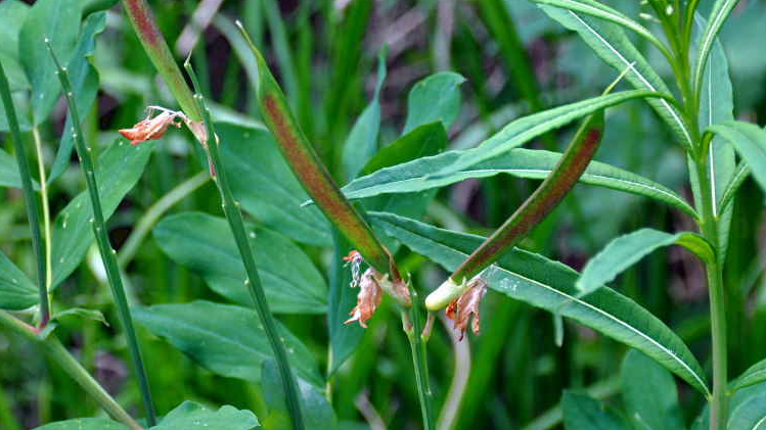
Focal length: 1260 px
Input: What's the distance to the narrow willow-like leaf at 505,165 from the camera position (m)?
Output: 0.241
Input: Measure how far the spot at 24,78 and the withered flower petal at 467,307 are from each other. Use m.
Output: 0.132
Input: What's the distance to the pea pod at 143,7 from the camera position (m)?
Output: 0.233
